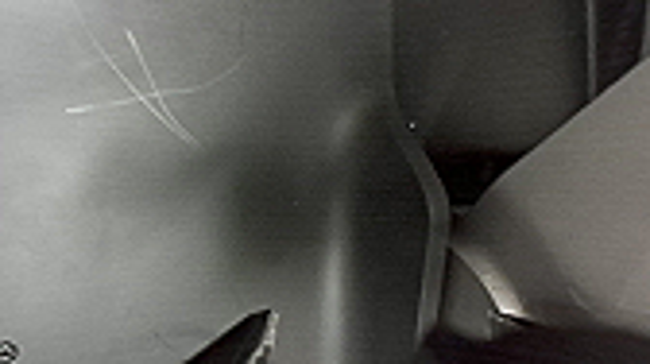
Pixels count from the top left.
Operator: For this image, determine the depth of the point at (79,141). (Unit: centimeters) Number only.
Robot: 13.4
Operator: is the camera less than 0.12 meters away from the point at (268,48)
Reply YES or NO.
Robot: NO.
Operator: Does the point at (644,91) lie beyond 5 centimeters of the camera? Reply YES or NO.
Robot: YES.
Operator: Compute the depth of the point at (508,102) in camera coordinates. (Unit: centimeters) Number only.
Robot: 22.7
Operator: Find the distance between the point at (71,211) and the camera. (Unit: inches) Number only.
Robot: 5.4
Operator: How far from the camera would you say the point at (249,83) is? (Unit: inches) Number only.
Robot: 5.9
